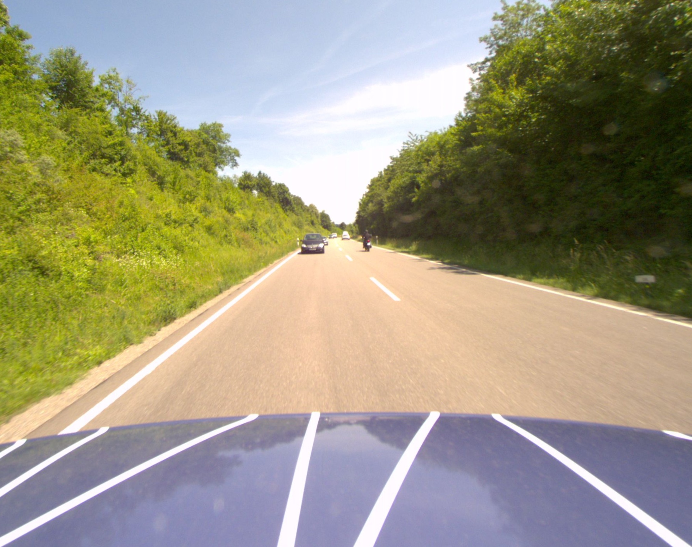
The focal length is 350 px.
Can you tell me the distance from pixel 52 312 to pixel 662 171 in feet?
56.9

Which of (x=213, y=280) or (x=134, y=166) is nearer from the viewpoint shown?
(x=213, y=280)

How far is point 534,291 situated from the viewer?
10025 millimetres

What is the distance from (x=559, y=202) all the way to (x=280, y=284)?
494 inches

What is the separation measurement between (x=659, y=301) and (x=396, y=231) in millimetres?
47104

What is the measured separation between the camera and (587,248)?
14.3 metres

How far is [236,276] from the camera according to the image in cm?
1266

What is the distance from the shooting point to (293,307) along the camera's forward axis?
8139 millimetres

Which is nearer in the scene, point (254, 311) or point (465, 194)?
point (254, 311)

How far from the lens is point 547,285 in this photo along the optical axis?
11191 millimetres

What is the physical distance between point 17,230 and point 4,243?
7.38 feet

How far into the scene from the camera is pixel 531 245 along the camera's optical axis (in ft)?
60.2

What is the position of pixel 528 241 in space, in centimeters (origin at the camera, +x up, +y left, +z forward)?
(172, -912, 1866)

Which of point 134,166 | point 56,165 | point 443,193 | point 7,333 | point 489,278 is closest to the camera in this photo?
point 7,333

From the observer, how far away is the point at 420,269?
15.8 meters

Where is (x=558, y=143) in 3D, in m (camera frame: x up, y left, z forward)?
(5.42, -8.70, 14.92)

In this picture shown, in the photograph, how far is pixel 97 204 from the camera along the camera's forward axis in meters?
15.5

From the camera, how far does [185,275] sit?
1489cm

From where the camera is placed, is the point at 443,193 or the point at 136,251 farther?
the point at 443,193

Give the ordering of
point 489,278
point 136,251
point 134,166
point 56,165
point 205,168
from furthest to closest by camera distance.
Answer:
1. point 205,168
2. point 134,166
3. point 56,165
4. point 136,251
5. point 489,278

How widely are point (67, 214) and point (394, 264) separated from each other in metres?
15.0

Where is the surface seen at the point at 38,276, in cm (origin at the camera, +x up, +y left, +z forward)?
(-8, 773, 827)

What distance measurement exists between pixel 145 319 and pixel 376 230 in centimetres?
7004
